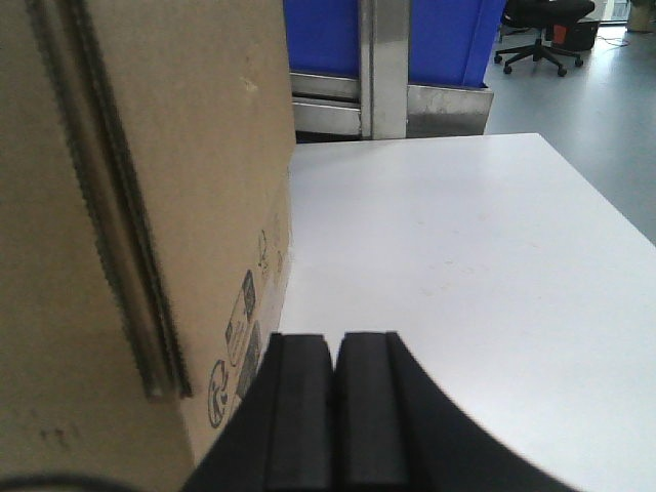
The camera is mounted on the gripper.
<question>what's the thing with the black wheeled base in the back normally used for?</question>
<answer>It's an office chair, used for sitting at a desk or workstation.</answer>
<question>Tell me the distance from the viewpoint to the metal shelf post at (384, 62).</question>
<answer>~26.4 inches</answer>
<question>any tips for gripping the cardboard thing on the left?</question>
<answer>Use a light, even grip so the cardboard sides don't get crushed, and support it from below if it's heavy.</answer>
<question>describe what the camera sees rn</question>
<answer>A dark gripper points at a white tabletop with a large brown cardboard box on the left, and a metal frame with blue panels and an office chair are in the background.</answer>
